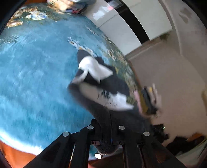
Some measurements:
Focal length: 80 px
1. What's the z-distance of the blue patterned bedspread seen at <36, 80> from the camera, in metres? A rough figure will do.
Maybe 0.16 m.
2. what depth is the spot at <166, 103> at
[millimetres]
Depth: 1744 mm.
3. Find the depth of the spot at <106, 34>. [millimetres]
That's 1526 mm.
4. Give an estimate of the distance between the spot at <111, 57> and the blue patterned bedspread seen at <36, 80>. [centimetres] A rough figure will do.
Straight line: 75 cm.
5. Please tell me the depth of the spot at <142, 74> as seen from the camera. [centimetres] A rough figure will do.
That's 262 cm.
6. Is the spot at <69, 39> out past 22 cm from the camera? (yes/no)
Yes
